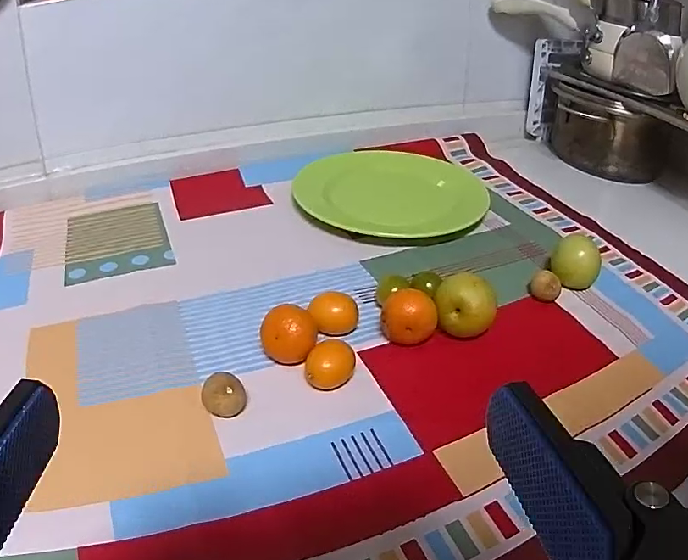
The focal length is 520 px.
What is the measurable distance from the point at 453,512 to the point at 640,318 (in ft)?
0.88

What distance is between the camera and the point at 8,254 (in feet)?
1.51

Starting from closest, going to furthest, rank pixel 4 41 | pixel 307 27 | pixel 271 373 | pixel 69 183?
pixel 271 373 < pixel 4 41 < pixel 69 183 < pixel 307 27

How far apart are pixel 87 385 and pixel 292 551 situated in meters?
0.19

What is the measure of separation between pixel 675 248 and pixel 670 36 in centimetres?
30.9

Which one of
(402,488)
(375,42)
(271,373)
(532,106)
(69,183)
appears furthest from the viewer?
(532,106)

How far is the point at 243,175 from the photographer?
0.61 meters

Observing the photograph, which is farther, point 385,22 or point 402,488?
point 385,22

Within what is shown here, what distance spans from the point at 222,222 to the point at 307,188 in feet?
0.33

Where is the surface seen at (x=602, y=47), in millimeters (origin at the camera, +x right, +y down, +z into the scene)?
(380, -314, 621)

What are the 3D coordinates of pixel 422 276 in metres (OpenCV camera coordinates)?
(0.063, -0.003, 0.418)

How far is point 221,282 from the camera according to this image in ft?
1.45

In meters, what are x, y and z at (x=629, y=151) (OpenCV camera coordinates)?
(0.412, -0.170, 0.645)

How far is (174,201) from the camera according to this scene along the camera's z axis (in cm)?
56.6

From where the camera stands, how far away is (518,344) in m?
0.39

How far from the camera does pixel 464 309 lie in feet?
1.21

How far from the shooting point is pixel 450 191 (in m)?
0.59

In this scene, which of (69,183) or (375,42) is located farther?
(375,42)

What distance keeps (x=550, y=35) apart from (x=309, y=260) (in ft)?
1.96

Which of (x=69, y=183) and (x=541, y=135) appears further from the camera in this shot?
(x=541, y=135)

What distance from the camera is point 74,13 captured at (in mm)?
453

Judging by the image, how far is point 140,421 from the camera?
12.16 inches

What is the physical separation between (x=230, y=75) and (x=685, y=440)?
588 mm
